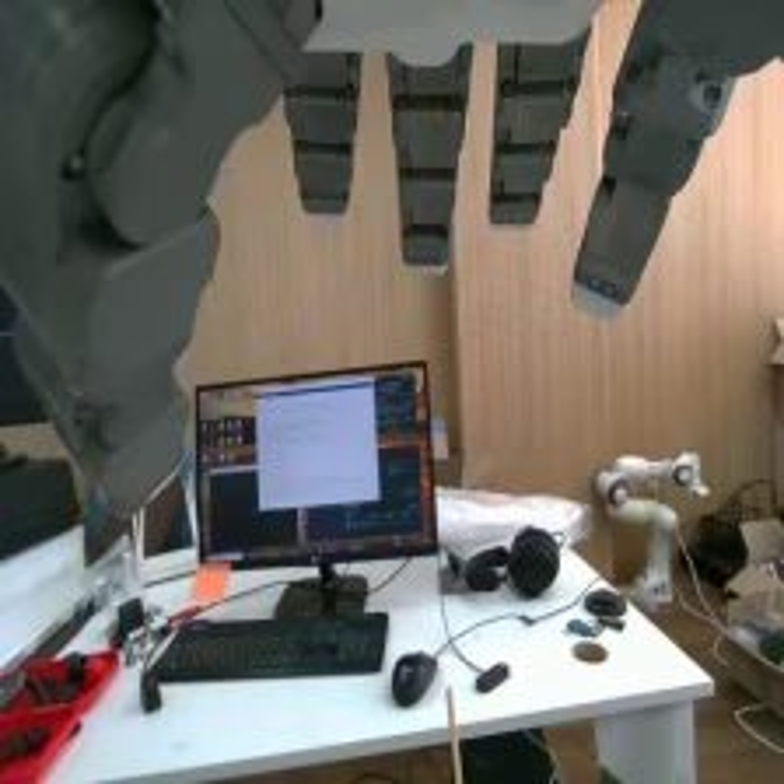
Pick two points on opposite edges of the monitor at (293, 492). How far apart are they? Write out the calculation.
Actual size ≈ 52.1 cm
Opposite edges: (201, 498), (432, 485)
Size in the image = √((432 − 201)² + (498 − 485)²) = 231 px
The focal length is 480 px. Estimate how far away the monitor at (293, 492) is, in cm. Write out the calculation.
Distance from the camera = focal length × actual size ÷ size in the image = 480 × 52.1 ÷ 231 = 108.3 cm
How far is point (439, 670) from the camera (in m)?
0.821
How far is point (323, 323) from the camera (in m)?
2.706
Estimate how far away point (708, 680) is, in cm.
73.5
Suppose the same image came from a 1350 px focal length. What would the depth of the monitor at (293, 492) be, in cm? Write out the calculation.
Distance from the camera = focal length × actual size ÷ size in the image = 1350 × 52.1 ÷ 231 = 304.5 cm
